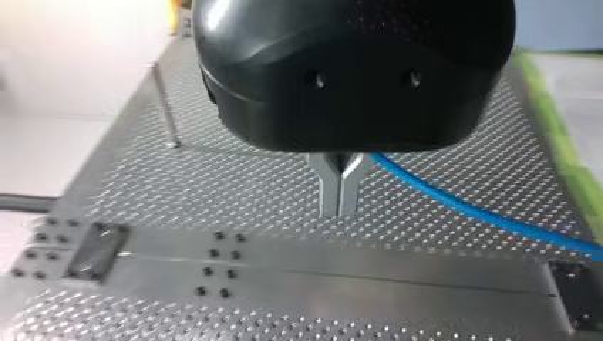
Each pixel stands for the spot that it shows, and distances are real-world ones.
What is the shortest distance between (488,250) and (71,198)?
2.013ft

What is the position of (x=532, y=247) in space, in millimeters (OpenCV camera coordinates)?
(315, 89, 604)

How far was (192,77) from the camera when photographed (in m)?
0.923

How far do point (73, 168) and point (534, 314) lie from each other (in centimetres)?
167.5

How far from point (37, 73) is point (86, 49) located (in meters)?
0.278

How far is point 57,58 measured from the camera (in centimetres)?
172.1

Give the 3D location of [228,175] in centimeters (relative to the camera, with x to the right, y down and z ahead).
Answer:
(-12.7, -1.4, 70.0)

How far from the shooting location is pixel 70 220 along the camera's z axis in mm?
623

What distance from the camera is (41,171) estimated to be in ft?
5.491

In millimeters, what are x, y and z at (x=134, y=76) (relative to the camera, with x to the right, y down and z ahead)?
(-693, -436, 1747)

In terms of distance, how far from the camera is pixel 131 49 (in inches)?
65.37

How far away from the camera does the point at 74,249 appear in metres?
0.585

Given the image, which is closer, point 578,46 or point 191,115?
point 191,115

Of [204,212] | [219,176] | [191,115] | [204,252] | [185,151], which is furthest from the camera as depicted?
[191,115]

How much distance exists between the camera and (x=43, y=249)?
1.920 feet

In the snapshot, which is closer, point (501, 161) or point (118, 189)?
point (118, 189)

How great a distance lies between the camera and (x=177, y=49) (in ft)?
3.337

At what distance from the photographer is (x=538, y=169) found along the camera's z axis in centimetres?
72.7

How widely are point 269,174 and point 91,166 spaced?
29.1 centimetres

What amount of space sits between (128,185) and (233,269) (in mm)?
241

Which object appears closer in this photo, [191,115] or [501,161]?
[501,161]

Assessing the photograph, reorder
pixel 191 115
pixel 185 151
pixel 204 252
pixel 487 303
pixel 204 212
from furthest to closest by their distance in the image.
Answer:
pixel 191 115
pixel 185 151
pixel 204 212
pixel 204 252
pixel 487 303

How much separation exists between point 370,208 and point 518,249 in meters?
0.211
